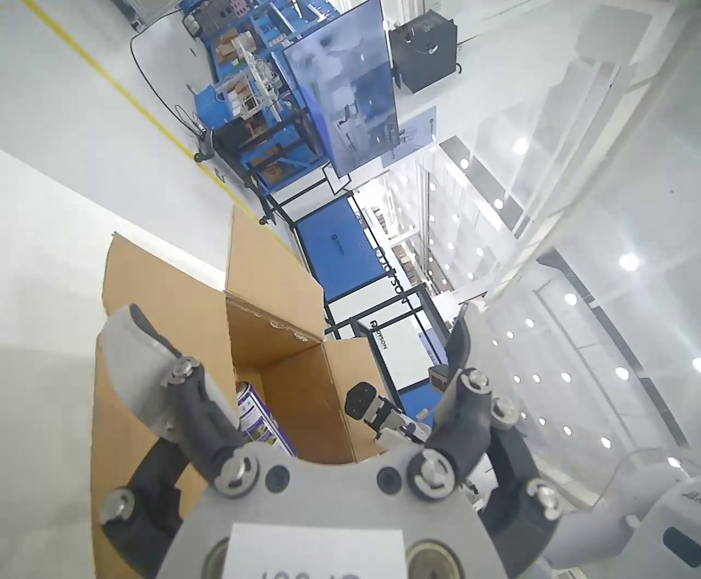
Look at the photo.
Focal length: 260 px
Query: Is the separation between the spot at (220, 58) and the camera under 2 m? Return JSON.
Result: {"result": false}
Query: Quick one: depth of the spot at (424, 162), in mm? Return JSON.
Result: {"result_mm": 5687}
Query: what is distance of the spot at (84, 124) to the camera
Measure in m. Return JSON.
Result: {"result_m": 1.173}
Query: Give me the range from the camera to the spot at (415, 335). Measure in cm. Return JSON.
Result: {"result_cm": 309.2}
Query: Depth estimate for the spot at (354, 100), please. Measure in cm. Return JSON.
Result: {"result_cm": 231.8}
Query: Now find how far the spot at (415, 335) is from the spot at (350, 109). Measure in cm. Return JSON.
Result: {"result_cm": 245.6}
